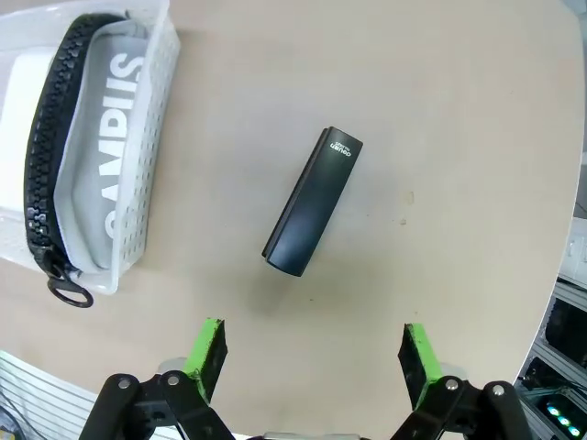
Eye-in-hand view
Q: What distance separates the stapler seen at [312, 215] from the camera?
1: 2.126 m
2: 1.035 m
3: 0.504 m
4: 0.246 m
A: 4
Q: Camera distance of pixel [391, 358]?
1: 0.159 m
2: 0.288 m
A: 2
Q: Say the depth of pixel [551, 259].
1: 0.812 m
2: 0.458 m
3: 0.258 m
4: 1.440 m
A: 3
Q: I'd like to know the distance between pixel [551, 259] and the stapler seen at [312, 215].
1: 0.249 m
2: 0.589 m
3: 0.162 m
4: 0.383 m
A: 1
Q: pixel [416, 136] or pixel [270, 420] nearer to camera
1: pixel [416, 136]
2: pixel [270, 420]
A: 1
